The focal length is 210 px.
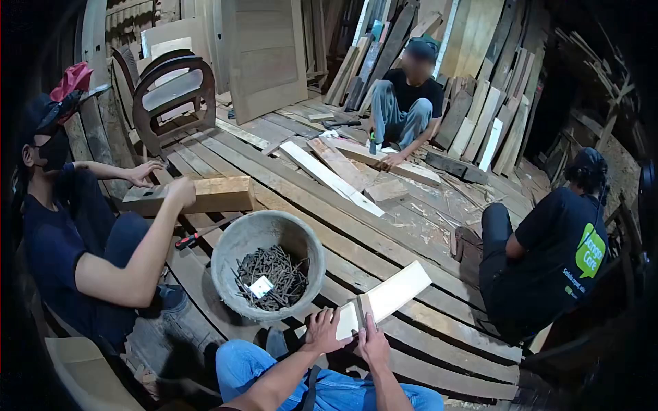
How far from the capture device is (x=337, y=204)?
2.876 ft

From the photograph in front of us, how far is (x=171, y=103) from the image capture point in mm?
903

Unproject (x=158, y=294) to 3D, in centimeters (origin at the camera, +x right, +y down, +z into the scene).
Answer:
(-65.2, 33.6, 52.1)

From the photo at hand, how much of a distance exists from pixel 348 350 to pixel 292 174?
77.1 cm

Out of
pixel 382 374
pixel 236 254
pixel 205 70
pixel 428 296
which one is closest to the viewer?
pixel 382 374

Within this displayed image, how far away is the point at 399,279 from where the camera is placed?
677mm

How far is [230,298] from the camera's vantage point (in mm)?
408

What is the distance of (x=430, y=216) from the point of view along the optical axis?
1.05m

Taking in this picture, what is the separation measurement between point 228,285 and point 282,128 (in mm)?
1199

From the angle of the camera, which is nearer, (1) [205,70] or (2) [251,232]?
(2) [251,232]

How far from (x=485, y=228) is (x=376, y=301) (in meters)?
0.61

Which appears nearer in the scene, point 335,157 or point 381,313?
point 381,313

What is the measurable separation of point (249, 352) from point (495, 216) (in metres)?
1.04

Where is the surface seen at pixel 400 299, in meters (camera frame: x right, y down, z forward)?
(0.222, 0.320, 0.627)

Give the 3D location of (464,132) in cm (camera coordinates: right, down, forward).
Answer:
(105.7, -57.4, 139.3)

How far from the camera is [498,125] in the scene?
1.27m

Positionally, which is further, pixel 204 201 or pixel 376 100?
pixel 376 100

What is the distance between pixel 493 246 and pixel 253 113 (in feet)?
5.47

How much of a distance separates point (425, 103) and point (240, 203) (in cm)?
105.1

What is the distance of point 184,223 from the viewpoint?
2.564 feet

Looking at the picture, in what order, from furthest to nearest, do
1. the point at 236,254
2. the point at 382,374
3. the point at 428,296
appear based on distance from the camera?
1. the point at 428,296
2. the point at 236,254
3. the point at 382,374

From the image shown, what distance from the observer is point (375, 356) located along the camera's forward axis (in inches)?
17.29

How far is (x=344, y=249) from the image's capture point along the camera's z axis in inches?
28.96
